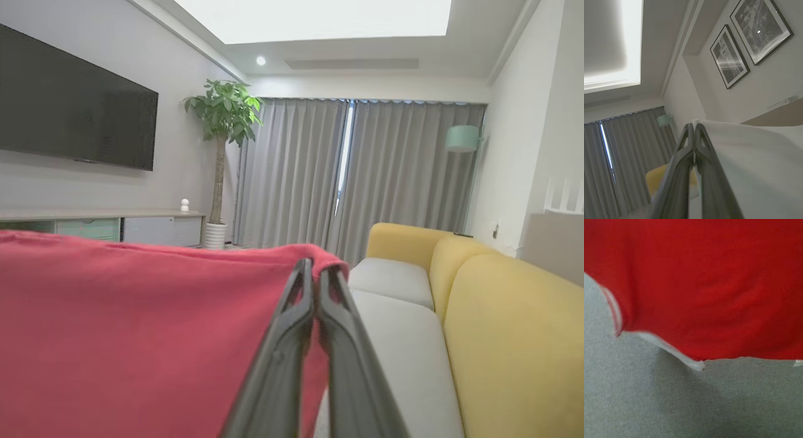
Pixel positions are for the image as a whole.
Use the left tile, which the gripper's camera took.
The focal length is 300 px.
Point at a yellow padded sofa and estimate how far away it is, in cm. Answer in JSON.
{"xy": [532, 340], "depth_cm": 53.3}
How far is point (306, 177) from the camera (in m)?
3.85
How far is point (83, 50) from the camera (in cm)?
205.8
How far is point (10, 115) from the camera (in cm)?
168.5
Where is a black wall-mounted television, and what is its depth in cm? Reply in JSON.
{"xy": [70, 97], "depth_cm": 198.3}
